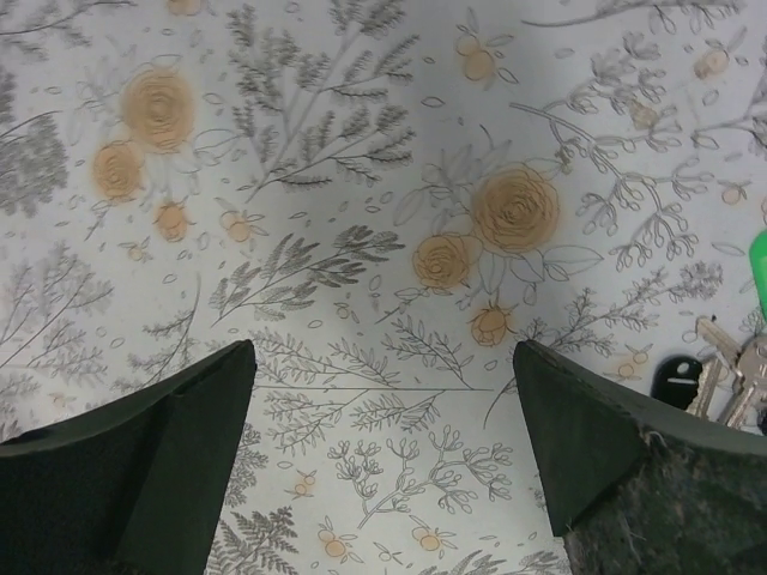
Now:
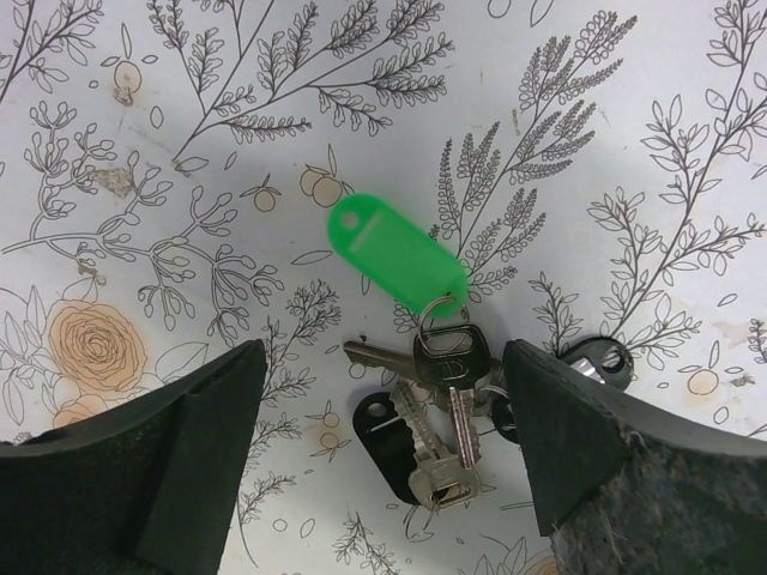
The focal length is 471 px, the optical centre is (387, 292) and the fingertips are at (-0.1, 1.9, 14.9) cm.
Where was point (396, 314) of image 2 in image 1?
[748, 317]
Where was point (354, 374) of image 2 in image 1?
[685, 338]
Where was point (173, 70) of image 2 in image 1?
[751, 77]
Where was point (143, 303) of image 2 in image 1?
[582, 204]
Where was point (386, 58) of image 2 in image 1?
out of view
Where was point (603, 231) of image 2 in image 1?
out of view
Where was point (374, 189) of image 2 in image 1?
out of view
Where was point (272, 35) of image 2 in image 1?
out of view
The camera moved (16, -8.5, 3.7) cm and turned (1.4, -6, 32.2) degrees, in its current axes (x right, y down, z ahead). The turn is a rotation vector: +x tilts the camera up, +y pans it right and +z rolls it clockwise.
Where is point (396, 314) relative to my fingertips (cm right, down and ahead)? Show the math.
Same point in image 1: (748, 317)
Lens distortion: small
Without the rotation = (748, 317) rotated by (-1.4, 6, -32.2) degrees = (785, 103)
Parallax in x = 785 - 396 = 389 px
Pixels from centre = 785 - 387 = 398 px
Depth = (focal length · move right - pixels from centre · move ahead) / parallax = (471 · 16 - 398 · 3.7) / 389 = (7536 - 1472.6) / 389 = 6063.4 / 389 = 15.6 cm
Right of the camera = (x - centre x) · depth / focal length = (396 - 387) · 15.6 / 471 = 0.3 cm
Down from the camera = (y - centre y) · depth / focal length = (314 - 292) · 15.6 / 471 = 0.7 cm
From the fingertips = (right, down, depth) - fingertips = (0.3, 0.7, 15.6) - (-0.1, 1.9, 14.9) = (0.4, -1.2, 0.7) cm
Between the fingers? maybe
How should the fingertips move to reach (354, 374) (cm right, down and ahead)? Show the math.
Same point in image 1: (685, 338)
Lens distortion: small
Without the rotation = (685, 338) rotated by (-1.4, 6, -32.2) degrees = (736, 160)
Parallax in x = 736 - 354 = 382 px
Pixels from centre = 736 - 387 = 349 px
Depth = (focal length · move right - pixels from centre · move ahead) / parallax = (471 · 16 - 349 · 3.7) / 382 = (7536 - 1291.3) / 382 = 6244.7 / 382 = 16.3 cm
Right of the camera = (x - centre x) · depth / focal length = (354 - 387) · 16.3 / 471 = -1.1 cm
Down from the camera = (y - centre y) · depth / focal length = (374 - 292) · 16.3 / 471 = 2.8 cm
From the fingertips = (right, down, depth) - fingertips = (-1.1, 2.8, 16.3) - (-0.1, 1.9, 14.9) = (-1.0, 0.9, 1.4) cm
Between the fingers? maybe
